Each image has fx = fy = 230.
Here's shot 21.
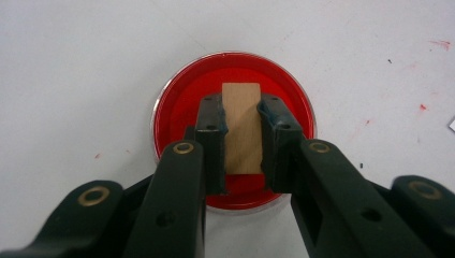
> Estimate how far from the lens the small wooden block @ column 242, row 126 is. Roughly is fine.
9 centimetres, roughly.
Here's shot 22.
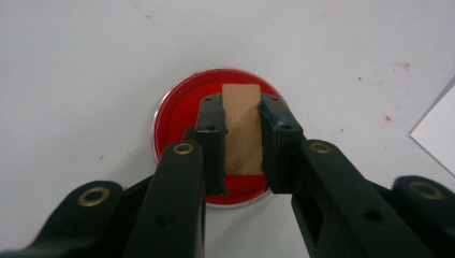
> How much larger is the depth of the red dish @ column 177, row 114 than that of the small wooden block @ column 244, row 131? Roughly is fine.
by 3 centimetres
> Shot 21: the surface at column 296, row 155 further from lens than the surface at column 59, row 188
No.
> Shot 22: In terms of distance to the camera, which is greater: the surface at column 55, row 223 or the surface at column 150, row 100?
The surface at column 150, row 100, I'd say.
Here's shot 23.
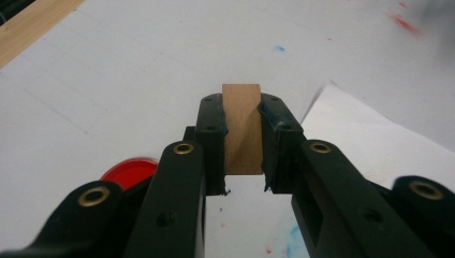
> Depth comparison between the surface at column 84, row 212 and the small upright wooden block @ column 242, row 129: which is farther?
the small upright wooden block @ column 242, row 129
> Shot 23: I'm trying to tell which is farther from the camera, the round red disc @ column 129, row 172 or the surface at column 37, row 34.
I'd go with the surface at column 37, row 34.
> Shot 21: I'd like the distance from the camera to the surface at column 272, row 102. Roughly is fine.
10 centimetres or so.
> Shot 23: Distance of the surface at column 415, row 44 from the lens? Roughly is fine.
I'd estimate 26 centimetres.
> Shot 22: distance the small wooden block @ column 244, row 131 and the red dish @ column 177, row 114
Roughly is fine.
Approximately 5 centimetres.
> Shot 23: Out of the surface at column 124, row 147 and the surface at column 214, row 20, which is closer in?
The surface at column 124, row 147 is in front.
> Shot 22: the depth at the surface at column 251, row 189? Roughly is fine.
Depth: 12 centimetres.
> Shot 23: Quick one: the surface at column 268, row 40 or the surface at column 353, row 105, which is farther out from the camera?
Looks like the surface at column 268, row 40.
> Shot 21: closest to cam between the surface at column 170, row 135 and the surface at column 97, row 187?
The surface at column 97, row 187, it seems.
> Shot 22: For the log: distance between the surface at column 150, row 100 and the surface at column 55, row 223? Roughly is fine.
Roughly 10 centimetres.
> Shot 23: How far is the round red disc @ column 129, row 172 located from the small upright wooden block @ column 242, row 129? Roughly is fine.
Roughly 15 centimetres.
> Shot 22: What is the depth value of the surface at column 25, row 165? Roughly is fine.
I'd estimate 13 centimetres.
